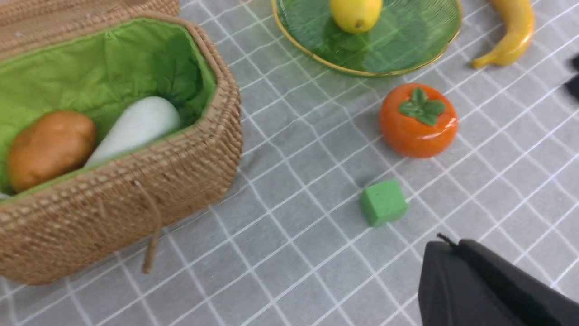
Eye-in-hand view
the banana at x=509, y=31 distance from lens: 56.6 cm
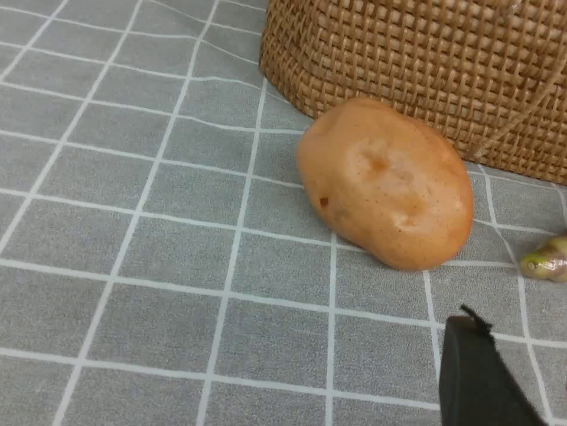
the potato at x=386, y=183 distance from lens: 23.4 cm
